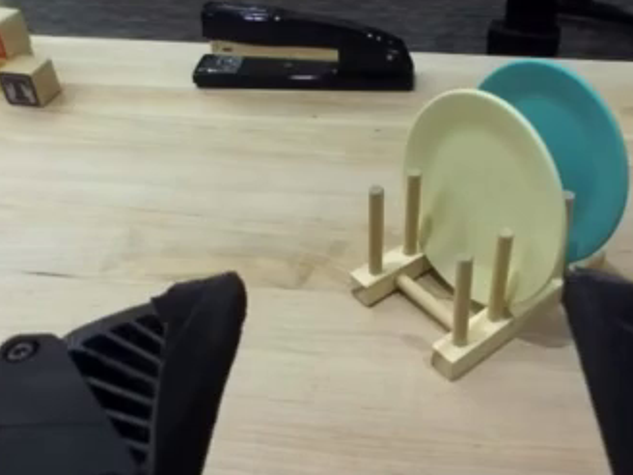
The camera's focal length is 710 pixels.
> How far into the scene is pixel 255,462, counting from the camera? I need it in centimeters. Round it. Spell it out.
Thirty-three centimetres.
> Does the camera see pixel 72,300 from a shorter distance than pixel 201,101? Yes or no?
Yes.
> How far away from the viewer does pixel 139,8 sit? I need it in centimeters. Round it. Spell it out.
Three hundred six centimetres.
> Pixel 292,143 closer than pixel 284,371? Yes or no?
No.
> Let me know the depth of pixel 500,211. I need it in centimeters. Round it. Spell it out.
Thirty-four centimetres.
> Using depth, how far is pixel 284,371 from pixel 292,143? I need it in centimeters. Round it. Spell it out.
Twenty-two centimetres.
